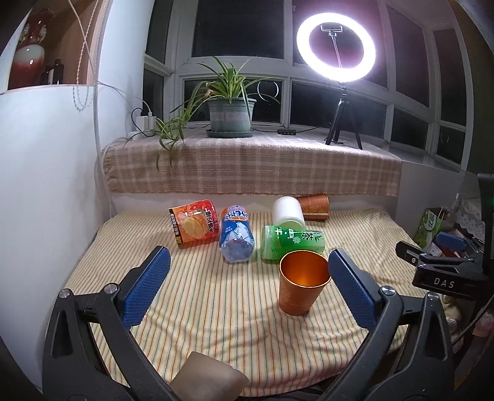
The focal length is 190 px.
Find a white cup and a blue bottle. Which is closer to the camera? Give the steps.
White cup: pixel (287, 211), depth ≈ 39.9 cm
Blue bottle: pixel (236, 236), depth ≈ 32.2 cm
Depths: 32.2 < 39.9
Closer: blue bottle
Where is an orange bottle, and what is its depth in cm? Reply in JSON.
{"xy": [196, 227], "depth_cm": 36.4}
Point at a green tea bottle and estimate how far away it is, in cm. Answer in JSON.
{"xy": [292, 241], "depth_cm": 32.9}
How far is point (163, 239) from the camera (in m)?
0.391
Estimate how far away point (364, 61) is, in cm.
39.4
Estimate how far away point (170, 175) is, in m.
0.458
